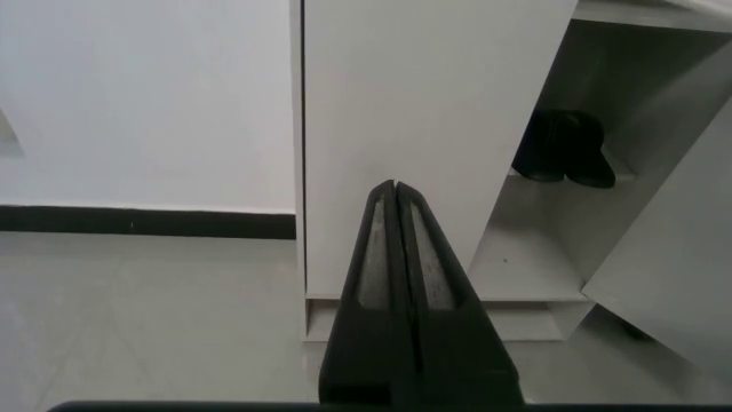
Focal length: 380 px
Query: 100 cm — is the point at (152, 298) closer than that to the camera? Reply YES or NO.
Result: YES
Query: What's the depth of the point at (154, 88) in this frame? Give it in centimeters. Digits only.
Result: 64.2
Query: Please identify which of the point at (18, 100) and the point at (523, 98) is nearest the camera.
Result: point at (523, 98)
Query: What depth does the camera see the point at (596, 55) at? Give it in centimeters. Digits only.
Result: 64.7
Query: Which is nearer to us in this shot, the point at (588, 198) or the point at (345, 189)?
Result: point at (345, 189)
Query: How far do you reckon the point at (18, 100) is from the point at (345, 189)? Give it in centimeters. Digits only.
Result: 62.8
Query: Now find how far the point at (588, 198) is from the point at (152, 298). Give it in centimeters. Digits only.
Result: 84.7
